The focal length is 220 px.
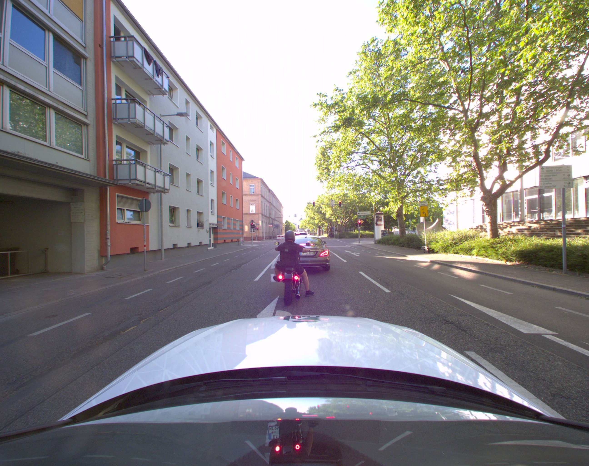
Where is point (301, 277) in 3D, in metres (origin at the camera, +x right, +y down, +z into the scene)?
(0.06, 1.15, 5.69)

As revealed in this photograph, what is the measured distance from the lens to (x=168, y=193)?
12.4 metres

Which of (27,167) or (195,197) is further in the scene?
(195,197)

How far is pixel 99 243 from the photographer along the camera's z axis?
373 inches

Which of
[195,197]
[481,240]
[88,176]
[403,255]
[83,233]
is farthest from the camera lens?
[195,197]

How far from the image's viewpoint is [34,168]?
21.7 ft

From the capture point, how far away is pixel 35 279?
761 cm

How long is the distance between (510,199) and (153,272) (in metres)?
36.3

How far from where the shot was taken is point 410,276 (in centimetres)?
752

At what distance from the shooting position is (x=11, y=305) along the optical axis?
5223mm

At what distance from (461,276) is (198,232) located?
17.5 m

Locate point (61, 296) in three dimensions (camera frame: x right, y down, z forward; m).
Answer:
(-6.48, 1.74, 6.01)

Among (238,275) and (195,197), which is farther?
(195,197)

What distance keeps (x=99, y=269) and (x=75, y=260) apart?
2.85 ft

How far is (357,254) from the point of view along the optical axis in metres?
15.6

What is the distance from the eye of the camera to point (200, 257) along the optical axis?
48.5ft

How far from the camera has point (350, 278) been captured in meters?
7.26

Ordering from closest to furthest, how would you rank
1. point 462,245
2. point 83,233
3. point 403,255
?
1. point 83,233
2. point 462,245
3. point 403,255

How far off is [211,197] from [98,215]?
11846 millimetres

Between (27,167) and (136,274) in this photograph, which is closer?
(27,167)

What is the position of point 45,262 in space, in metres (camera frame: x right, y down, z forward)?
(-10.45, 1.27, 9.10)

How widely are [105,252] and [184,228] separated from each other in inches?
258

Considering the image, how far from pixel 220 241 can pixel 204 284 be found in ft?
54.4
